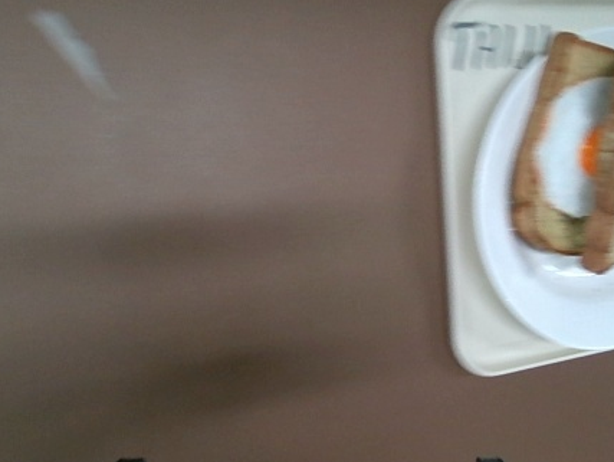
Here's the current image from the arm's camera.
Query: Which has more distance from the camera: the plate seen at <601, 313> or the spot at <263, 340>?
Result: plate seen at <601, 313>
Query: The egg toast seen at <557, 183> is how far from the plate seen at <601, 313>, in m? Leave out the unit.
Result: 0.125
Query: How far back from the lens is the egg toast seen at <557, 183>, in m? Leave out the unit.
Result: 0.366
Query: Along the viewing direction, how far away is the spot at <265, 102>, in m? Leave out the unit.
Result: 0.349
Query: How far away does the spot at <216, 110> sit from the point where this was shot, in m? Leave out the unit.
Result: 0.342
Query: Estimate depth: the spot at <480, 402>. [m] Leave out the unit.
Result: 0.405
